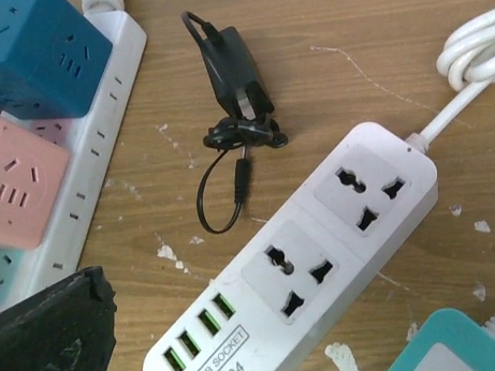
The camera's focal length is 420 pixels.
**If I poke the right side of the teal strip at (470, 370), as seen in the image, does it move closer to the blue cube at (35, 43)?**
Yes

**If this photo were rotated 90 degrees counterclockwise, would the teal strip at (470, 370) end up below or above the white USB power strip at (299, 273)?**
Above

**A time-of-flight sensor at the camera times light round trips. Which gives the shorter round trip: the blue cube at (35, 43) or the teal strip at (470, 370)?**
The teal strip

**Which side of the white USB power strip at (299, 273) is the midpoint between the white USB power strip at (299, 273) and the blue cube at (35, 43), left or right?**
Left

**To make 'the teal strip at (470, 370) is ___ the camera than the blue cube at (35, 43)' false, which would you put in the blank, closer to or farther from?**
Farther from

